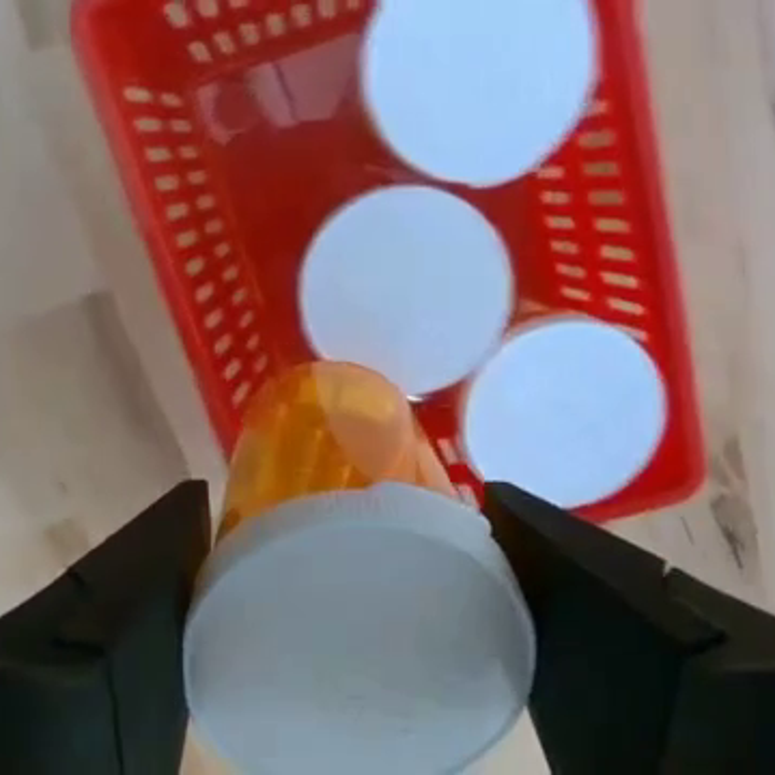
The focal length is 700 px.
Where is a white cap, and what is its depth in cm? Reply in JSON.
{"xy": [360, 638], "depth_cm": 8.0}
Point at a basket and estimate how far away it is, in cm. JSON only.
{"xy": [222, 76], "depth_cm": 19.4}
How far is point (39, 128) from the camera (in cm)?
20.3
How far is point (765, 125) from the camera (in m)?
0.20
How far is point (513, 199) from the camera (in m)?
0.19
